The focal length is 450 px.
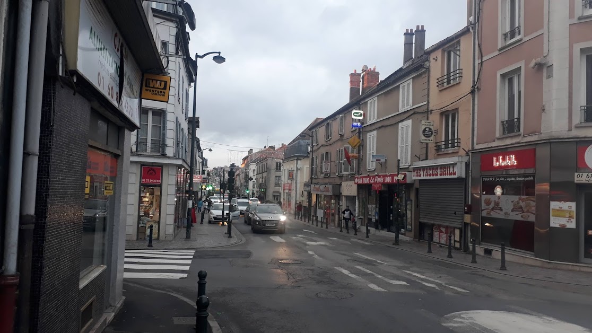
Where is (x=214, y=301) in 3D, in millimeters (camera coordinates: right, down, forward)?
(-1623, 2690, 8938)

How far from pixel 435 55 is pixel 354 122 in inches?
401

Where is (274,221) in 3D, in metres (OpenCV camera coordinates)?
(-1.16, 2.98, 24.12)

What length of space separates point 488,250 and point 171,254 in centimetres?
1173

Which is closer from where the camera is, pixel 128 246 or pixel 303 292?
pixel 303 292

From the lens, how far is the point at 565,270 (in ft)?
45.2

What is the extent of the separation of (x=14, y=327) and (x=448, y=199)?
18075 mm

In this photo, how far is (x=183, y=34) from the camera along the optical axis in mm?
22812

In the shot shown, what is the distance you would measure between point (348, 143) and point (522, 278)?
742 inches

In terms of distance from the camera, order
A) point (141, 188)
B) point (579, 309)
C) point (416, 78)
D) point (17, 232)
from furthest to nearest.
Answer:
point (416, 78) > point (141, 188) > point (579, 309) > point (17, 232)

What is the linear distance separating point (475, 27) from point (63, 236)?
17.8 metres

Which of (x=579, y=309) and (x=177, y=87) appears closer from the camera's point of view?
(x=579, y=309)

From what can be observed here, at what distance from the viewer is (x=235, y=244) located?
62.5ft

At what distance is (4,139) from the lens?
3641mm

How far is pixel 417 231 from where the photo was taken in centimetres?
2242

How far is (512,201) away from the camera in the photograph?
16.0 meters

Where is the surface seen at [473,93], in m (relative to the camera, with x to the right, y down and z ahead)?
(7.20, -2.96, 18.19)

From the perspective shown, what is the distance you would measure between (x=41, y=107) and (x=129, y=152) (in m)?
4.20

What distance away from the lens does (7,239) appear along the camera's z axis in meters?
3.61

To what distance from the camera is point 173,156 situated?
20016mm

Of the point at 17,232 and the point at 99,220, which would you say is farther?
the point at 99,220

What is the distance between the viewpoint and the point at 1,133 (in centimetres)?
359

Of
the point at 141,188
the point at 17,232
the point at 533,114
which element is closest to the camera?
the point at 17,232
